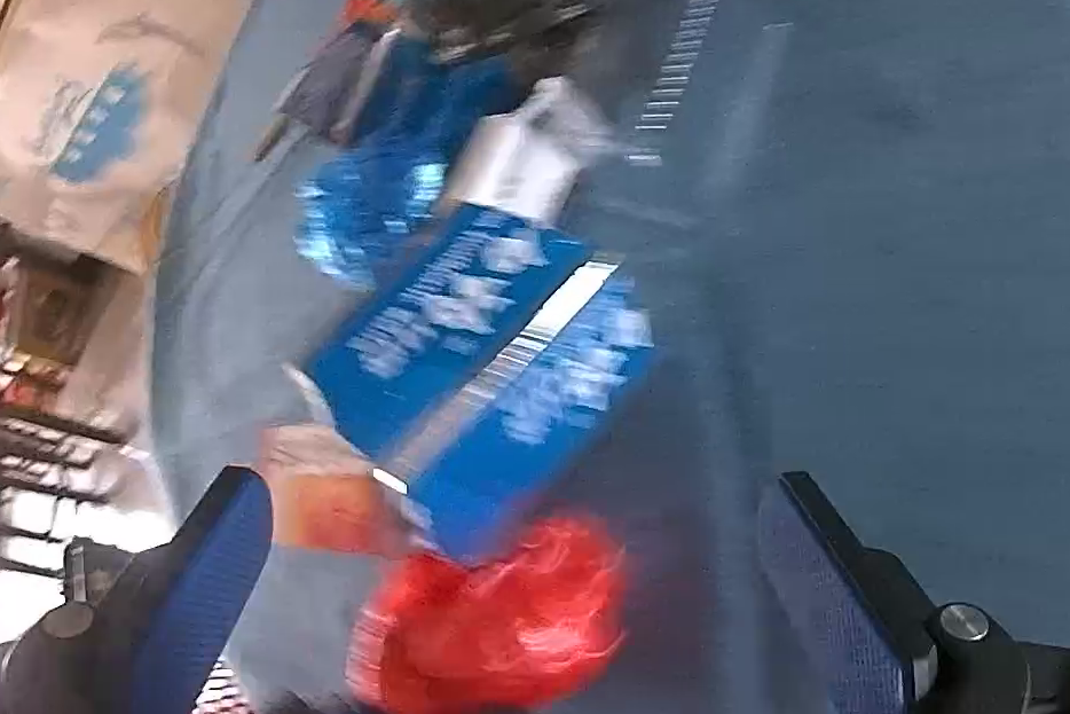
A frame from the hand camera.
Query: Does the small box at pixel column 494, row 353 surpass 7.5 in in width? (yes/no)
Result: no
Query: How far is the red bag at pixel column 449, row 643 located from the small box at pixel column 494, row 353, in inches? Just the number.
Result: 3.3
